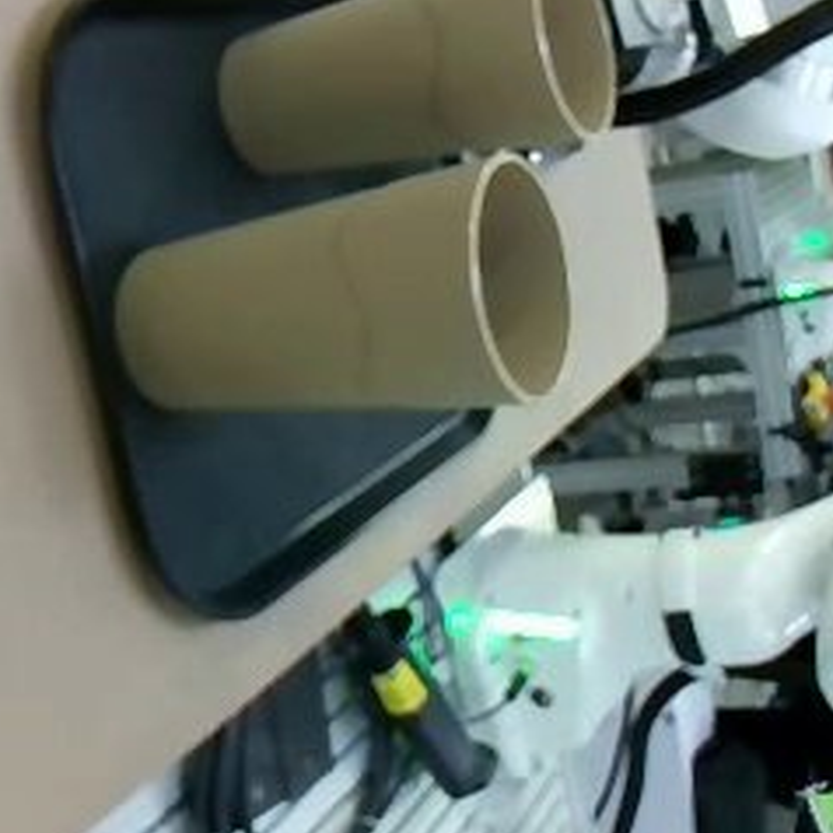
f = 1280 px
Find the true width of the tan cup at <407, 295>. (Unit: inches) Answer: 2.8 inches.
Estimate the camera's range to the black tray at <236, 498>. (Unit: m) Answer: 0.539 meters.
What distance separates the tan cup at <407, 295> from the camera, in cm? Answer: 40.6 centimeters.
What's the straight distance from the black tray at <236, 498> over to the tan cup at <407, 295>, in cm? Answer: 17.0 centimeters.
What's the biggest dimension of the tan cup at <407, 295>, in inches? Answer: 6.7 inches.
